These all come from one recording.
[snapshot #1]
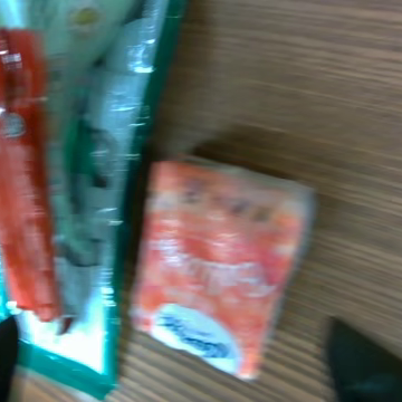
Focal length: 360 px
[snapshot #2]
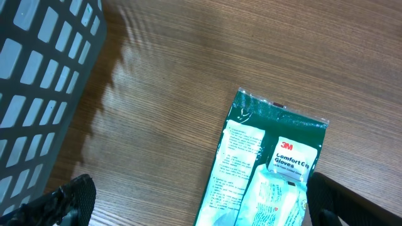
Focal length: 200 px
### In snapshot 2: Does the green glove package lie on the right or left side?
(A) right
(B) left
A

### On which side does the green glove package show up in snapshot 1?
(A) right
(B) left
B

